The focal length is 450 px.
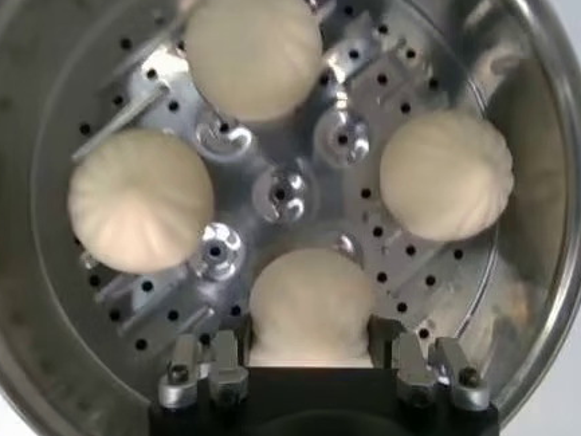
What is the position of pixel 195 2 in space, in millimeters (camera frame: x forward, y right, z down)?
(260, -56, -126)

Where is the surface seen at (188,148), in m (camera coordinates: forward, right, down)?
(0.237, -0.054, -0.037)

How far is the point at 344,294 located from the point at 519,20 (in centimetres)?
16.0

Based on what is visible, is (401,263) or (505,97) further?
(401,263)

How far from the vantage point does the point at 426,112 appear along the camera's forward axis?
27.9cm

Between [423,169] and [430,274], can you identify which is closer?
[423,169]

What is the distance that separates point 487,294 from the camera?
0.27 meters

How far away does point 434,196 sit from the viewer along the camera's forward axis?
0.25 metres

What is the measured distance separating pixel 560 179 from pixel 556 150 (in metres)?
0.01

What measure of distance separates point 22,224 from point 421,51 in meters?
0.25

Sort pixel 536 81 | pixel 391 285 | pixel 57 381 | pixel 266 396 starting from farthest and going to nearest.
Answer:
pixel 391 285, pixel 536 81, pixel 57 381, pixel 266 396

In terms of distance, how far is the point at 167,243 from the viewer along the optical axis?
221mm

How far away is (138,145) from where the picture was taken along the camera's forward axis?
8.70 inches

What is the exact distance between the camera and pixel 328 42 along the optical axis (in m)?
0.27

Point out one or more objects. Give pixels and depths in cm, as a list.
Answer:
- others (252, 47): 23.1 cm
- perforated floor (286, 188): 26.7 cm

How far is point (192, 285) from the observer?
10.22 inches

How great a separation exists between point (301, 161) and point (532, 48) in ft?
0.43

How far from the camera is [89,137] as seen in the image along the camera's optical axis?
0.25m
